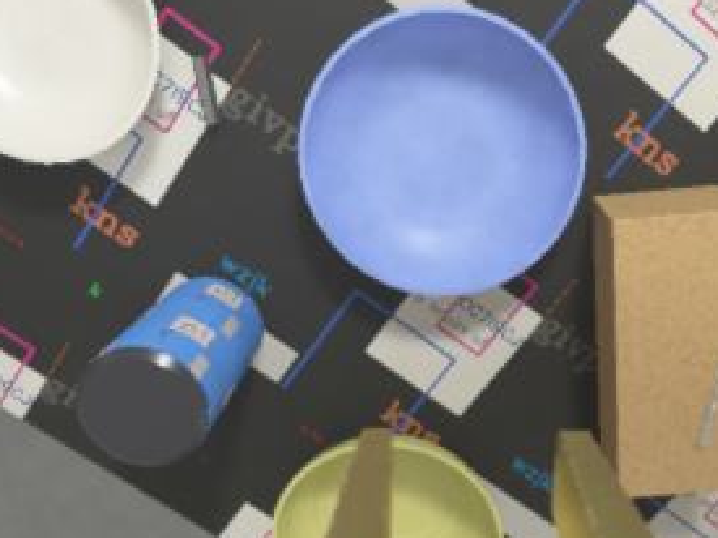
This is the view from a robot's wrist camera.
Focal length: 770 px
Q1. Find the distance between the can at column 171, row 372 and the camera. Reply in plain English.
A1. Depth: 379 mm.

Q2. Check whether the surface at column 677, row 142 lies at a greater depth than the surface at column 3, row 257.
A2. No

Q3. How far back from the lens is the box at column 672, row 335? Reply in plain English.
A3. Around 401 mm.

